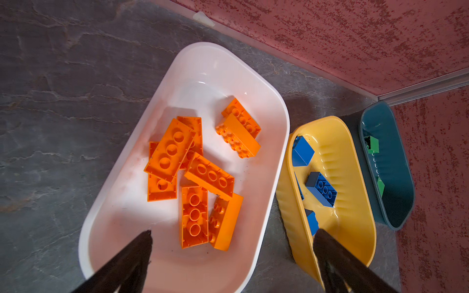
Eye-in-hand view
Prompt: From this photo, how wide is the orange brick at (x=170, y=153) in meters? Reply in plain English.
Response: 0.033 m or so.

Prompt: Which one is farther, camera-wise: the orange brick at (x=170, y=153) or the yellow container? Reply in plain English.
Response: The yellow container is the farther one.

